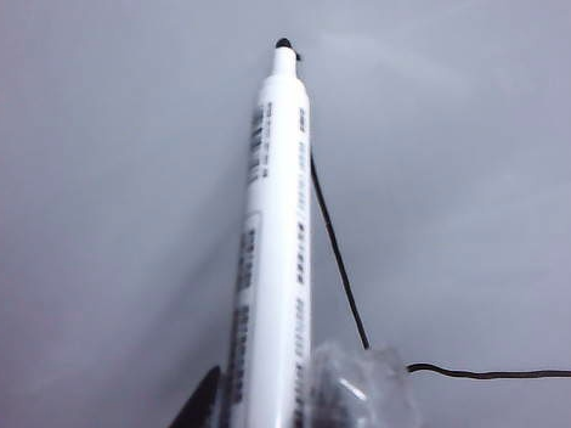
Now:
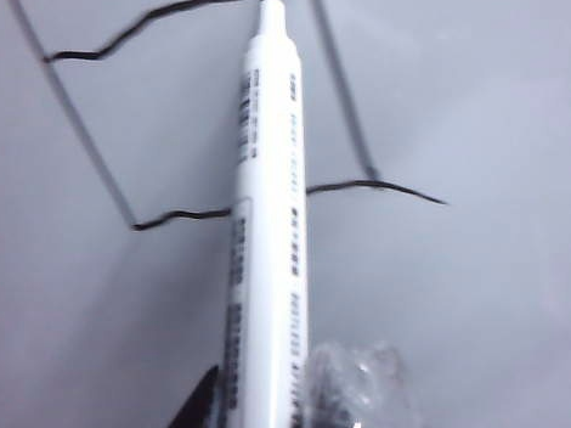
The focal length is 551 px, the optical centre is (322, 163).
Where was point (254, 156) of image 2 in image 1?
moved
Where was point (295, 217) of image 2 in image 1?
moved
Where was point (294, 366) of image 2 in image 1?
moved
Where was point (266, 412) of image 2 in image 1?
moved
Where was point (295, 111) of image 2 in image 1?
moved
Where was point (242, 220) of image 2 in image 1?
moved
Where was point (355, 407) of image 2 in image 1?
moved
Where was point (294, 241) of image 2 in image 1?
moved
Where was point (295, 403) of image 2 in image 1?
moved
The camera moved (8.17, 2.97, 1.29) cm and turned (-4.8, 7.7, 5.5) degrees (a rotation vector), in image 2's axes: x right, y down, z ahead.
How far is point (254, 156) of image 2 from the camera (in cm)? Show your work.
In image 1: it moved, so can't triangulate
Depth ~ 11.5 cm
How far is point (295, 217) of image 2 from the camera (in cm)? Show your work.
In image 1: it moved, so can't triangulate
Depth ~ 11.0 cm
